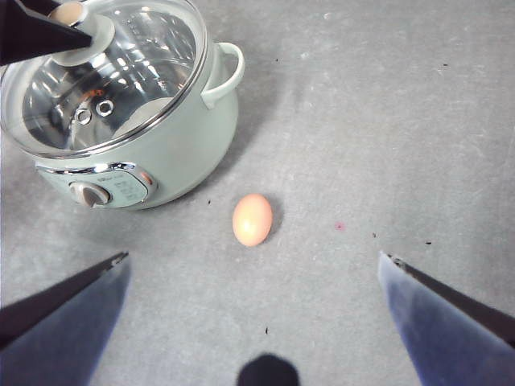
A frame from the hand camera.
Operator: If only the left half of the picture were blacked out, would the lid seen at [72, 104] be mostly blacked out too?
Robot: yes
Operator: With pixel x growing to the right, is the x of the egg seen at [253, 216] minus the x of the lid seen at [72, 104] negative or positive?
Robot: positive
